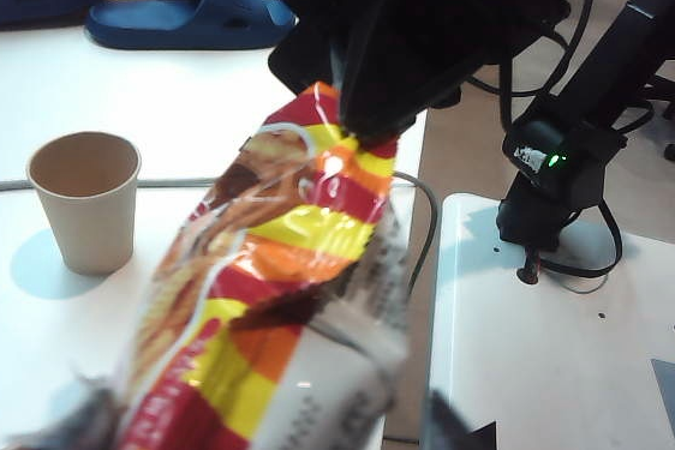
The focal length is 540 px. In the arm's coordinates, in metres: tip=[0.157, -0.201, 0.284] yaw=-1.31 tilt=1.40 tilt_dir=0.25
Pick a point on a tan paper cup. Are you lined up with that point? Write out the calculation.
Tan paper cup: at (82, 173)
Going straight down, the gripper lands at: (266, 409)
Gap right in the image ≈ -0.163 m
Gap up in the image ≈ 0.284 m
Image right, in the arm's axes = (cos(yaw), sin(yaw)) = (cos(-1.31), sin(-1.31)) = (0.258, -0.966)
Image up, in the arm's axes = (-sin(yaw), cos(yaw)) = (0.966, 0.258)
Move = gap right · image right + gap up · image up = -0.163 · (0.258, -0.966) + 0.284 · (0.966, 0.258) = (0.232, 0.231) m
Target = tip + move = (0.157, -0.201) + (0.232, 0.231) = (0.389, 0.030) m
Length of the move = √(0.232² + 0.231²) = 0.327 m
Lined up (within 0.02 m)? 0.327 ≥ 0.02, so no
